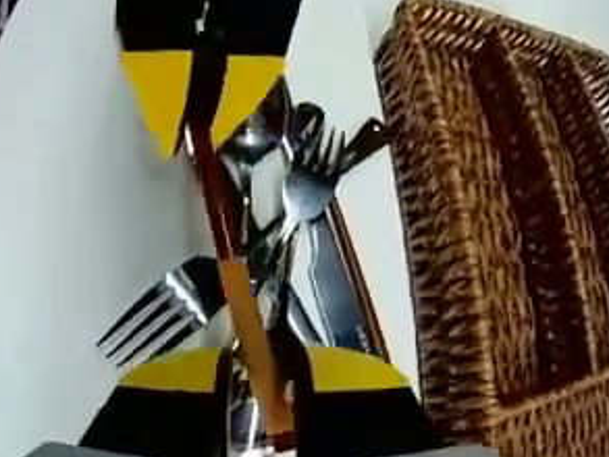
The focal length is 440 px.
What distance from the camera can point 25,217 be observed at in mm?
186

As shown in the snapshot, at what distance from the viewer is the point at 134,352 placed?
0.18 metres

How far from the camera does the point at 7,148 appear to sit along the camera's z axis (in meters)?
0.19

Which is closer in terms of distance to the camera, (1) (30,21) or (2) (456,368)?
(2) (456,368)

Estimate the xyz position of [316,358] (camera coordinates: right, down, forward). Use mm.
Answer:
(4, 33, 107)

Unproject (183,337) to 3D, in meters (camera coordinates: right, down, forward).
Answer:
(-0.050, 0.048, 0.181)

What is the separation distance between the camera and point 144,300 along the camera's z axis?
18.4cm

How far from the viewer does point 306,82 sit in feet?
0.87

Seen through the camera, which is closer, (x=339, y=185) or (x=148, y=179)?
(x=148, y=179)

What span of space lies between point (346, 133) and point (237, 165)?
0.07 metres

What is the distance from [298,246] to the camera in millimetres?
223

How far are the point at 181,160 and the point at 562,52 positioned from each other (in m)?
0.31

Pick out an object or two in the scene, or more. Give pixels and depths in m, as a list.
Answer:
- orange handle (237, 300): 0.133 m

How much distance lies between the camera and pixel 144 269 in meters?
0.20

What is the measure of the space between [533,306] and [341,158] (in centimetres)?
15.0

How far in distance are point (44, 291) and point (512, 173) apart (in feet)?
0.92

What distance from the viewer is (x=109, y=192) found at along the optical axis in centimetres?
20.4

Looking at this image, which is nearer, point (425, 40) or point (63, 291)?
point (63, 291)
